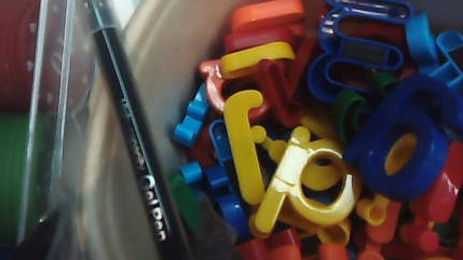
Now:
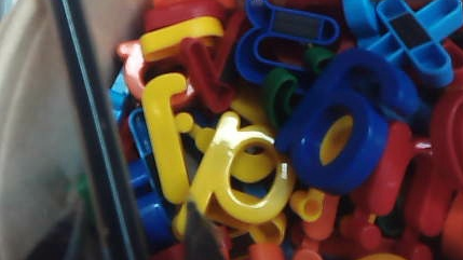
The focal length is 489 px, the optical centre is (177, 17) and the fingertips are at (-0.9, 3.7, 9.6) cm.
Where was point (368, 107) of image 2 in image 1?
[431, 126]
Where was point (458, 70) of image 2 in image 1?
out of view
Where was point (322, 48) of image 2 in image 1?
[387, 73]
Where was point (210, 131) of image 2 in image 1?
[283, 143]
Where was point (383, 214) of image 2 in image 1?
[441, 222]
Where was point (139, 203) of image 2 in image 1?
[222, 201]
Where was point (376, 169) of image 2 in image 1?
[436, 182]
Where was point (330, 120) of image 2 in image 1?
[395, 136]
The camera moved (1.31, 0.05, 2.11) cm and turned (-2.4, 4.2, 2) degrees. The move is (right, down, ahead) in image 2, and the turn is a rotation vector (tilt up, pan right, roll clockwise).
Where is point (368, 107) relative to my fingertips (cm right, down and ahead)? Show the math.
In image 1: (431, 126)
Lens distortion: small
Corrected for the turn = (431, 126) rotated by (2.4, -4.2, -2) degrees = (388, 93)
Parallax in x = 388 - 368 = 20 px
Pixels from centre = 388 - 177 = 211 px
Depth = (focal length * move right - pixels from centre * move ahead) / parallax = (489 * 1.31 - 211 * 2.11) / 20 = (640.59 - 445.21) / 20 = 195.38 / 20 = 9.8 cm
Right of the camera = (x - centre x) * depth / focal length = (368 - 177) * 9.8 / 489 = 3.8 cm
Down from the camera = (y - centre y) * depth / focal length = (107 - 17) * 9.8 / 489 = 1.8 cm
Offset = (right, down, depth) - fingertips = (3.8, 1.8, 9.8) - (-0.9, 3.7, 9.6) = (4.7, -1.9, 0.2) cm
If I closed now, would that point be between the fingertips? maybe
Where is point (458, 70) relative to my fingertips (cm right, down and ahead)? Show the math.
In image 1: out of view, so can't triangulate
Depth ≈ 10.8 cm
Right of the camera = (x - centre x) * depth / focal length = (458 - 177) * 10.8 / 489 = 6.2 cm
Down from the camera = (y - centre y) * depth / focal length = (70 - 17) * 10.8 / 489 = 1.2 cm
Offset = (right, down, depth) - fingertips = (6.2, 1.2, 10.8) - (-0.9, 3.7, 9.6) = (7.1, -2.5, 1.2) cm
If I closed now, would that point be between the fingertips? no
